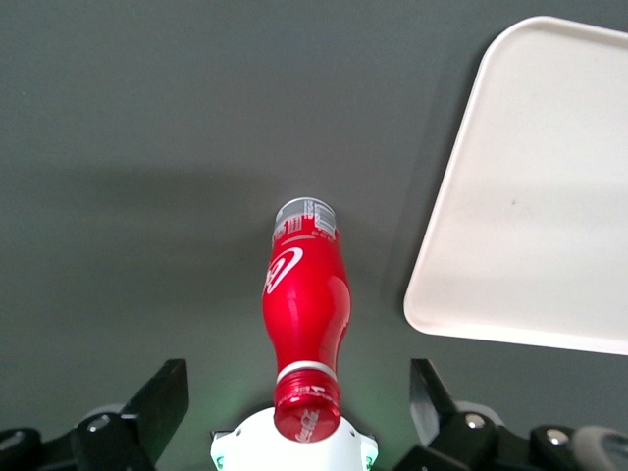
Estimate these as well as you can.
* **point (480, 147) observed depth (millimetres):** 293
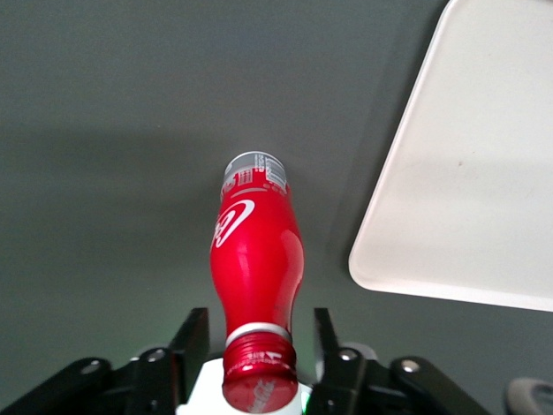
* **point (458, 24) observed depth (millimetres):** 237
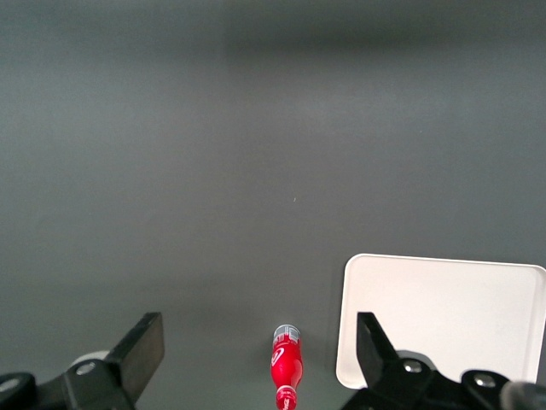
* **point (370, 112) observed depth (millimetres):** 587
